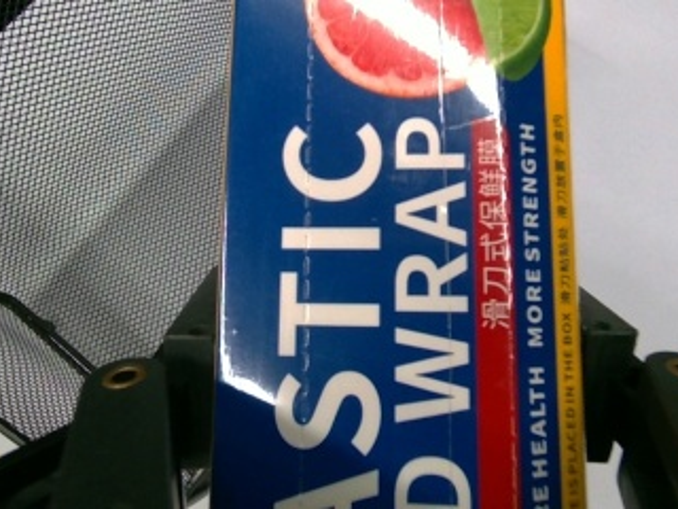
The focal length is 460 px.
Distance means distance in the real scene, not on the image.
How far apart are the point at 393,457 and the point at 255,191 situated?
3.7cm

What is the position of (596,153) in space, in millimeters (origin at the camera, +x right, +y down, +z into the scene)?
(152, -59, 270)

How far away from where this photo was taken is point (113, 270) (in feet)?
0.929

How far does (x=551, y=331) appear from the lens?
0.185 ft

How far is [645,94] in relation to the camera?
0.911 ft

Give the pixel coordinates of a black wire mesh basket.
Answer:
(20,181)

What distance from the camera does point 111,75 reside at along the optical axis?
12.95 inches

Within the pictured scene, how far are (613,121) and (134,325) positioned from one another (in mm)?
311

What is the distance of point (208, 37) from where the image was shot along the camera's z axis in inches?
12.99

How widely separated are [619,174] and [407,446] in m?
0.270

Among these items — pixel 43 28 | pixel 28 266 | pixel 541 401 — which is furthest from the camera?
pixel 43 28

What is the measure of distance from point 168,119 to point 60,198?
0.288 feet

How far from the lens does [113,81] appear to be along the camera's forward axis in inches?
12.87

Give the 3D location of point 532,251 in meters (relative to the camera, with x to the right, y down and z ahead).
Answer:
(0.024, 0.000, 0.057)

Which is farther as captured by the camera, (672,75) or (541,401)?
(672,75)

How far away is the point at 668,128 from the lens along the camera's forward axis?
0.886 ft

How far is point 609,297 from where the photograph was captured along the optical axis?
0.247m

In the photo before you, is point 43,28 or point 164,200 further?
point 43,28
